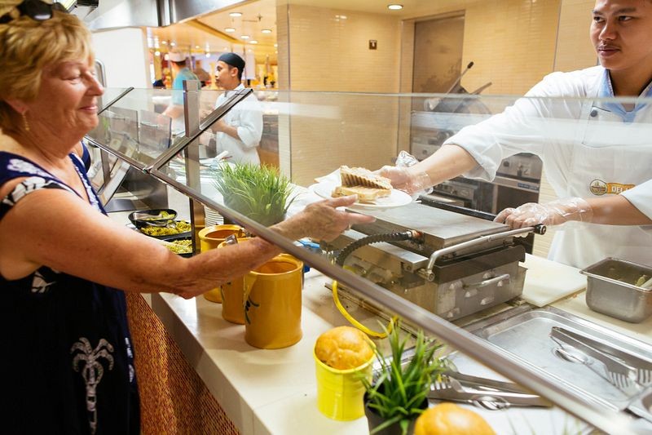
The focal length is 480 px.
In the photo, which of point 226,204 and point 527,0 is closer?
point 226,204

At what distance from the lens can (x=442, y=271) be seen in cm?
105

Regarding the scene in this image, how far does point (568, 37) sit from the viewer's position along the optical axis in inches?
121

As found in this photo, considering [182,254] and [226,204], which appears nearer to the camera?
[226,204]

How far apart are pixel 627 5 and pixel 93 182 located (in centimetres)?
293

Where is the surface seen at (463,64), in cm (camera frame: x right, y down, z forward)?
(142, -157, 495)

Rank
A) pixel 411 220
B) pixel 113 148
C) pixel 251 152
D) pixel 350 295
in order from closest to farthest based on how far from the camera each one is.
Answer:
1. pixel 411 220
2. pixel 350 295
3. pixel 251 152
4. pixel 113 148

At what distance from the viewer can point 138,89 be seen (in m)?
2.79

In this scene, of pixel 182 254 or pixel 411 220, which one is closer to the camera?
pixel 411 220

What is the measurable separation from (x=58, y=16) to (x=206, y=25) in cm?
778

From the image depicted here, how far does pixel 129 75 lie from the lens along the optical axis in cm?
657

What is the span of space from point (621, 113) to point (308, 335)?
2.99 ft

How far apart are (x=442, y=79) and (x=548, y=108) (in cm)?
480

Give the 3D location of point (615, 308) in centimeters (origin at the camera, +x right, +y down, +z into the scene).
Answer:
(71, 22, 118)

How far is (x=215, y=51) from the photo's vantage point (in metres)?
14.8

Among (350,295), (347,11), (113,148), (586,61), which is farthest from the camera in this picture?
(347,11)

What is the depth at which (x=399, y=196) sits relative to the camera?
1.33m

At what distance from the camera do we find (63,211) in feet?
3.19

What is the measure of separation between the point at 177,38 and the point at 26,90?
1090cm

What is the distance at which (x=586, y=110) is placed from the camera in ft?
3.25

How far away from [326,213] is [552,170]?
0.93 meters

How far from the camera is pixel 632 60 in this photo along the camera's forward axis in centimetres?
149

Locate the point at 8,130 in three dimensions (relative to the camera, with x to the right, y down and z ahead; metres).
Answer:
(-0.72, -0.20, 1.10)
